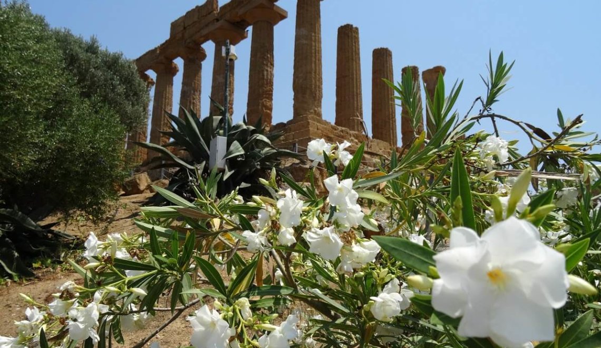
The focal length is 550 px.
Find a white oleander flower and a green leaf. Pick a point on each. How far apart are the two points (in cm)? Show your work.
White oleander flower: pixel (390, 301), depth ≈ 75.1 cm
Green leaf: pixel (462, 190), depth ≈ 64.7 cm
Gap across the image ≈ 16.7 cm
Depth gap = 75.1 - 64.7 = 10.4 cm
Straight-line distance = √(gap across the image² + depth gap²) = √(16.7² + 10.4²) = 19.7 cm
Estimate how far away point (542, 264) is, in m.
0.57
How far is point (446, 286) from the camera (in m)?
0.57
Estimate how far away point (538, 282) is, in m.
0.57
